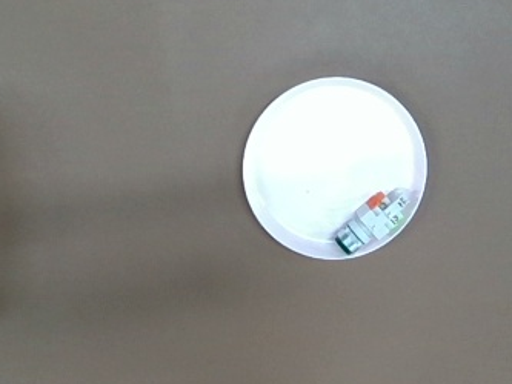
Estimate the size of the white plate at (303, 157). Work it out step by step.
Real size ~ 18.6 cm
Edges: (269, 234), (400, 103)
Size in pixels = sqrt((400 - 269)**2 + (234 - 103)**2) = 185 px
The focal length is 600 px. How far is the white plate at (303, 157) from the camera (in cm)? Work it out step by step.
Depth = focal length * real size / size in pixels = 600 * 18.6 / 185 = 60.3 cm
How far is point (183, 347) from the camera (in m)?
0.65
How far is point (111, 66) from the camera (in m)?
0.60
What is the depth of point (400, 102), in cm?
60.3
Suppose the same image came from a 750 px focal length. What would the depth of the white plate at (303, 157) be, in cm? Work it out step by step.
Depth = focal length * real size / size in pixels = 750 * 18.6 / 185 = 75.4 cm
